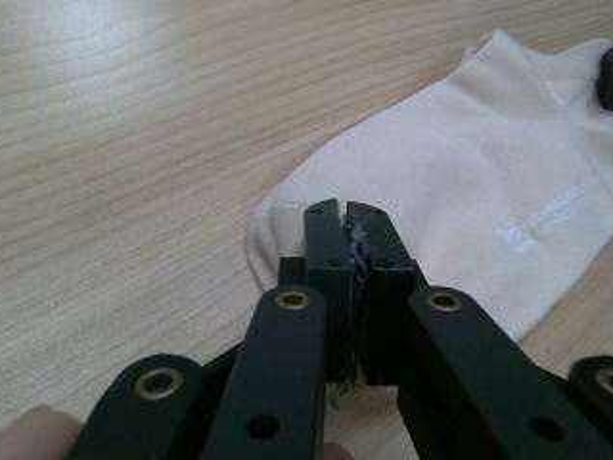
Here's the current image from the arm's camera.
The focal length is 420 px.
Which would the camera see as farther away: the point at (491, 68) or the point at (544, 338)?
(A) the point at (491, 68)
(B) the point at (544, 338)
A
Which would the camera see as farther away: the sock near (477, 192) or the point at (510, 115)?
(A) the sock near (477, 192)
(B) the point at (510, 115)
B
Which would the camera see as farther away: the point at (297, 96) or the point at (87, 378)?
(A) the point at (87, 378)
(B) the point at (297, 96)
B
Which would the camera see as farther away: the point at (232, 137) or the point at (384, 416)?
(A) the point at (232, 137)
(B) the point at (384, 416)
A
